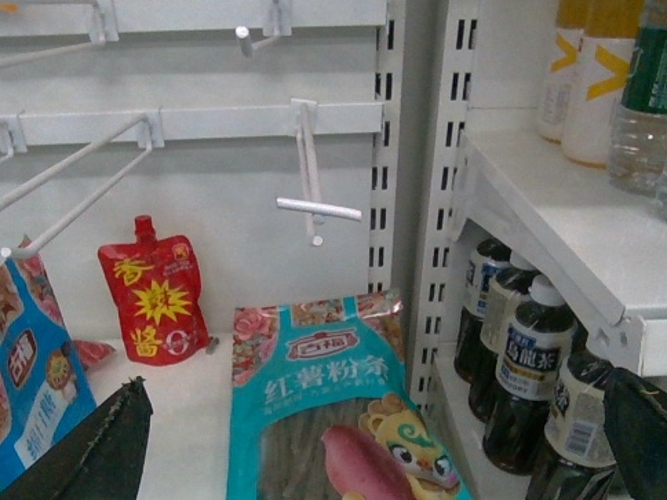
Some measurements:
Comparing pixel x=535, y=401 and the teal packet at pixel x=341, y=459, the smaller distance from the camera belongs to the teal packet at pixel x=341, y=459.
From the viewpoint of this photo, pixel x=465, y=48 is 22.2 inches away.
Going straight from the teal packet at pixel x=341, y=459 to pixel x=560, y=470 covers 7.2 inches.
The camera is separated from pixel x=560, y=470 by 17.7 inches.
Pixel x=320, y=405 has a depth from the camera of 19.6 inches.
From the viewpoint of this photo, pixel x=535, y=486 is 19.2 inches away.
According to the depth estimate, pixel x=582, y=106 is 18.6 inches from the camera.
